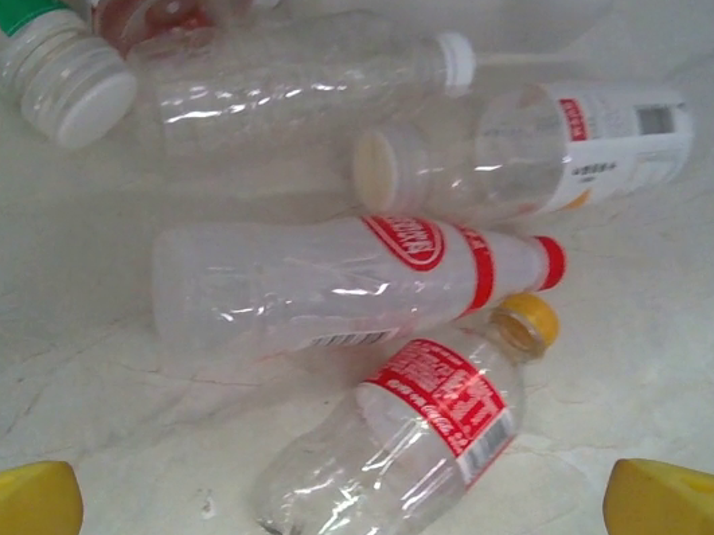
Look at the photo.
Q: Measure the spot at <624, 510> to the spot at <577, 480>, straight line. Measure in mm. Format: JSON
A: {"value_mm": 233}
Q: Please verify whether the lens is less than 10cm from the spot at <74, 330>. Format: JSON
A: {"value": false}
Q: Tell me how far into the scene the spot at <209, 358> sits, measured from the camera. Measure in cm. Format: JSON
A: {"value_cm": 17.6}
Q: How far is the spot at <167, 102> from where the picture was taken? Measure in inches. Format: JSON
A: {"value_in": 7.6}
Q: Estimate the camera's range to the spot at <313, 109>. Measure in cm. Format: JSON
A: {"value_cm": 22.5}
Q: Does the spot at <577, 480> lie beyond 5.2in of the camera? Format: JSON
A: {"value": true}
